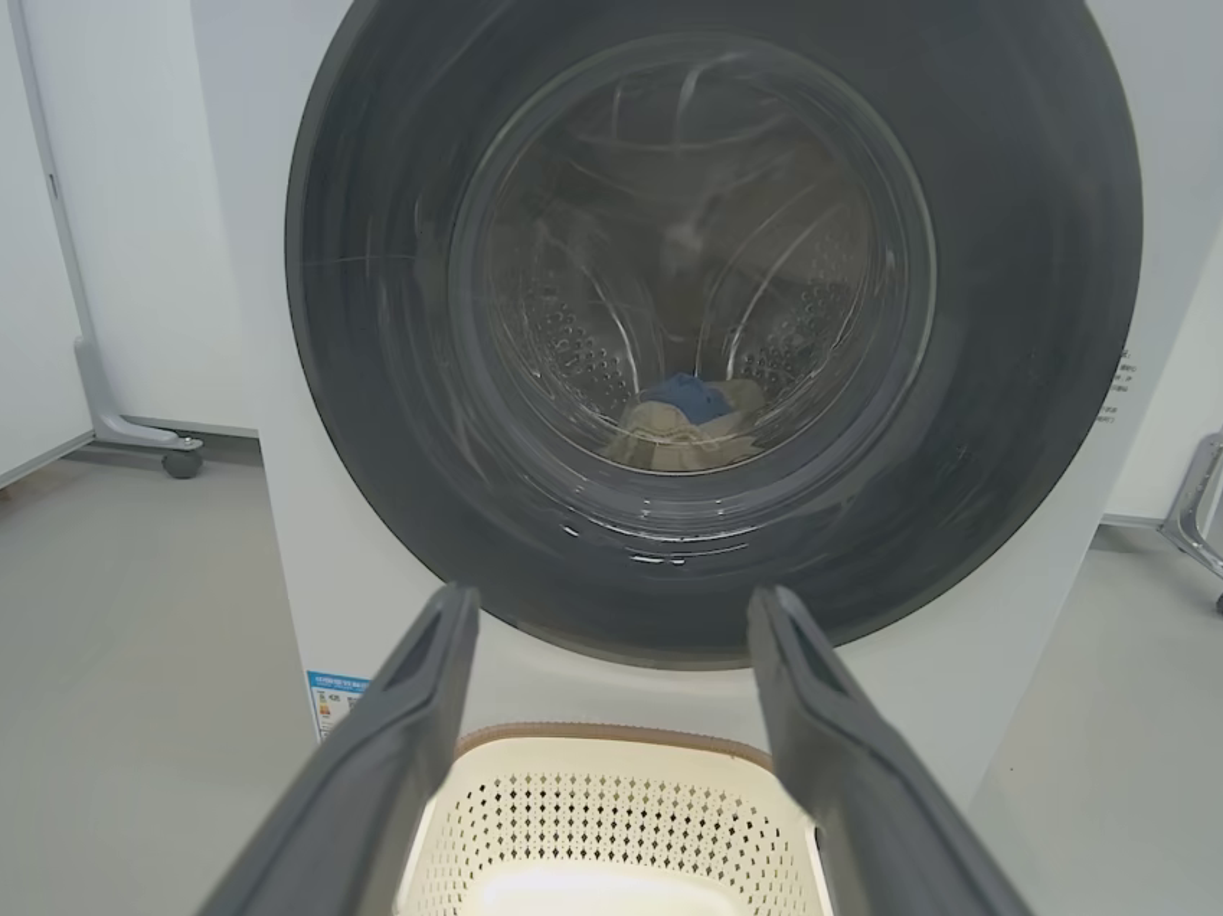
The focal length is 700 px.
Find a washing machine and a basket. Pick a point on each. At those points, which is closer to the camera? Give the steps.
Washing machine: at (889, 206), depth ~ 40.2 cm
Basket: at (614, 909), depth ~ 56.3 cm
Compare the depths: 40.2 < 56.3
Closer: washing machine
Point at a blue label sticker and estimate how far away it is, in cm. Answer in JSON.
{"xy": [326, 686], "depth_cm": 60.3}
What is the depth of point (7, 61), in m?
0.888
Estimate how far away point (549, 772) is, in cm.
56.7
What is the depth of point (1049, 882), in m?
0.607
